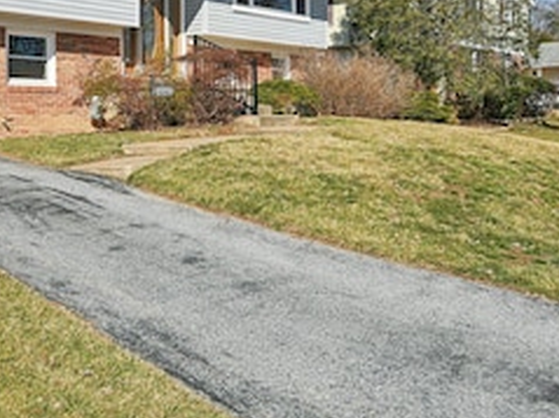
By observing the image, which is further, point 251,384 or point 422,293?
point 422,293

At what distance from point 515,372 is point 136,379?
2253 mm

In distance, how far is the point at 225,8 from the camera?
55.5ft

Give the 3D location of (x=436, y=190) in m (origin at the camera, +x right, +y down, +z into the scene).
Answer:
(1.85, -0.30, 8.48)

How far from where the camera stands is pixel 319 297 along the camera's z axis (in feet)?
16.9

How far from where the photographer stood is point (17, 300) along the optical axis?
14.3 ft

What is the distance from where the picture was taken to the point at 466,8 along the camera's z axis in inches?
944

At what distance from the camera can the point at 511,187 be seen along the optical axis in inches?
353

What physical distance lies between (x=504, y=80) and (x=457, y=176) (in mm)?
16565

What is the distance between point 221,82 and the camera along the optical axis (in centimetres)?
1395

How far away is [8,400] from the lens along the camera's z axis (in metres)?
3.16

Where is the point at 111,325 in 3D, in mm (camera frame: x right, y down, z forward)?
(-1123, 752, 4238)

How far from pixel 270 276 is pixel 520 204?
4054mm

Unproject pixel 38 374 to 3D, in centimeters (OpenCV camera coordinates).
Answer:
(-131, 89, 346)

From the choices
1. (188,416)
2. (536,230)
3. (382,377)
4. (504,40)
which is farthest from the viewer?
(504,40)

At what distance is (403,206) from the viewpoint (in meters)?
7.69

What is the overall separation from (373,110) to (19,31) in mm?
10581

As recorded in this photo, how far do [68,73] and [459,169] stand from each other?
8395 millimetres

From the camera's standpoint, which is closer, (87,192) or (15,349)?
(15,349)

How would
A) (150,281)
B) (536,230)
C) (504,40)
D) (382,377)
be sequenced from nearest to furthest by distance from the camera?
(382,377)
(150,281)
(536,230)
(504,40)

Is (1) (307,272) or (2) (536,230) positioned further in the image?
(2) (536,230)

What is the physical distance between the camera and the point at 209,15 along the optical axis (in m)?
16.5

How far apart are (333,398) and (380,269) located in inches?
92.7
